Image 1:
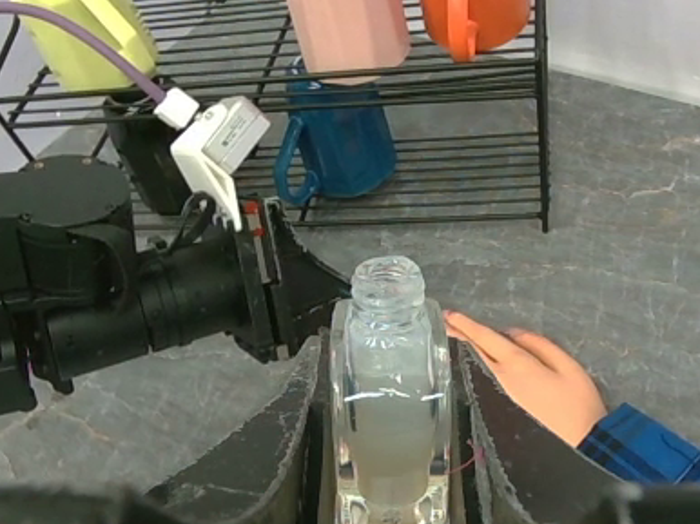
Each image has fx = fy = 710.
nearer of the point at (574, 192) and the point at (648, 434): the point at (648, 434)
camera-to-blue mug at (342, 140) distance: 589 mm
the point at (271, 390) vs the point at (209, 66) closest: the point at (271, 390)
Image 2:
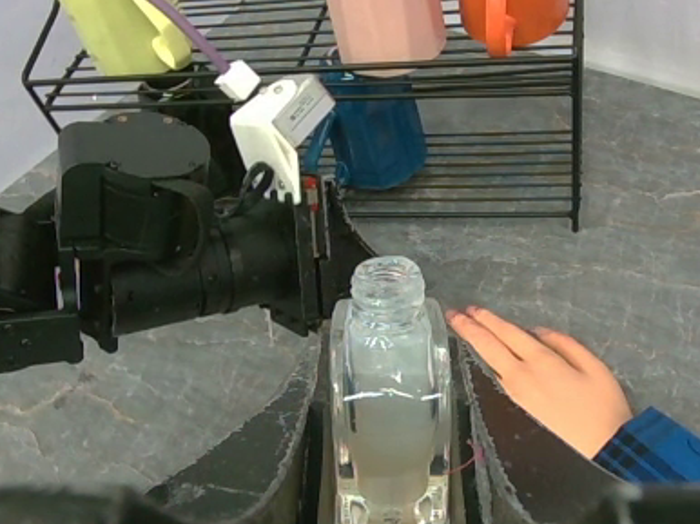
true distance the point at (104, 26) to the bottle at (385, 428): 508 mm
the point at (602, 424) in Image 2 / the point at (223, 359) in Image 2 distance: 294 mm
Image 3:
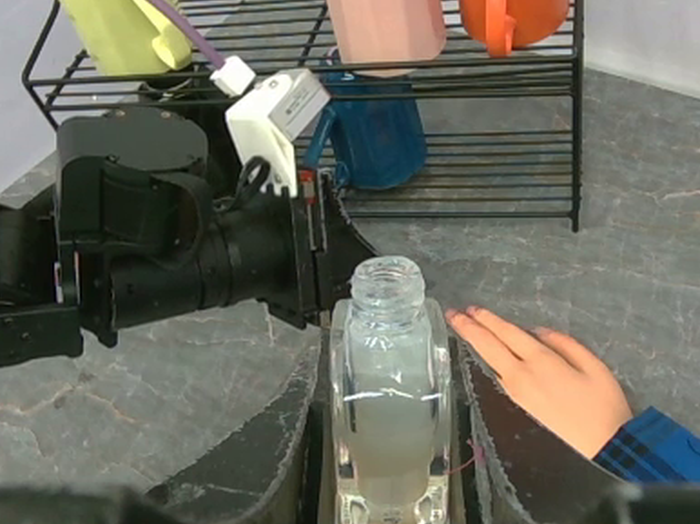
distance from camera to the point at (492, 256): 569 mm
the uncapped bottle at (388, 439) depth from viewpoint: 125 mm
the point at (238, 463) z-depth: 86 mm
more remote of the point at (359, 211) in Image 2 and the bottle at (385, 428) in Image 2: the point at (359, 211) in Image 2
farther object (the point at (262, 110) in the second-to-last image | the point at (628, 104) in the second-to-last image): the point at (628, 104) in the second-to-last image
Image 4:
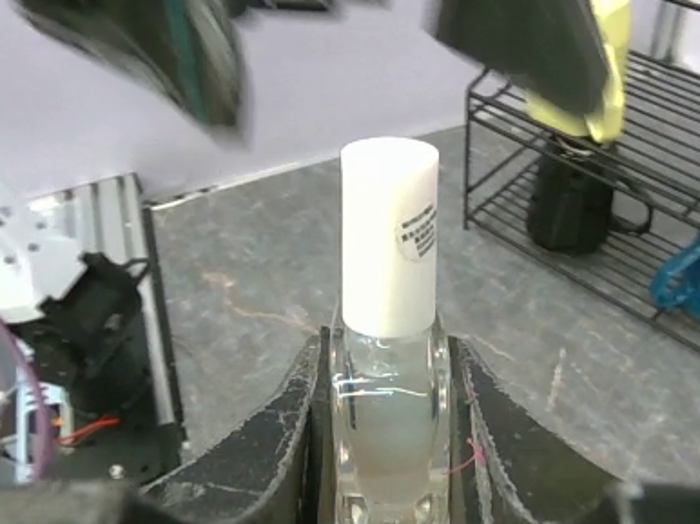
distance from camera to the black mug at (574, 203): 640 mm
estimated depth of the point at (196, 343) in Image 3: 585 mm
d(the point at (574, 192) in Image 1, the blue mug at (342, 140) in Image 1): 202 mm
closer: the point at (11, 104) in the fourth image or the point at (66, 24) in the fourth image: the point at (66, 24) in the fourth image
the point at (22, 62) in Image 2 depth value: 815 mm
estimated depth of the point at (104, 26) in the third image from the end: 546 mm
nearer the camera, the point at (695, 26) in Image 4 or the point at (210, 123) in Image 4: the point at (210, 123) in Image 4
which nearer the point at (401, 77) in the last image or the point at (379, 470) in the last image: the point at (379, 470) in the last image
